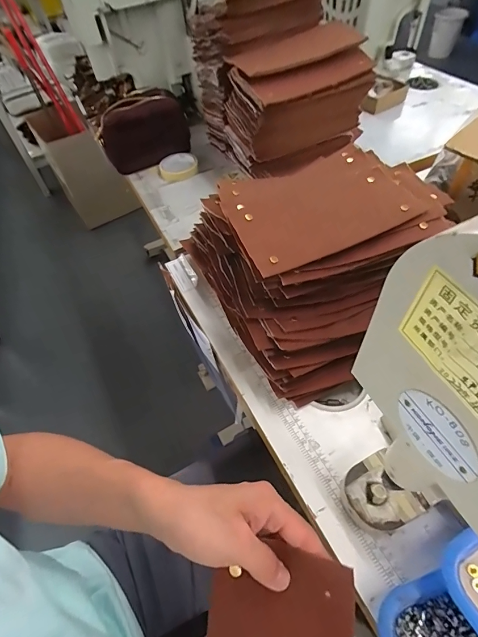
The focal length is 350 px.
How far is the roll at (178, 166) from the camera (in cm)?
83.6
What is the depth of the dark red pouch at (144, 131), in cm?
82.4
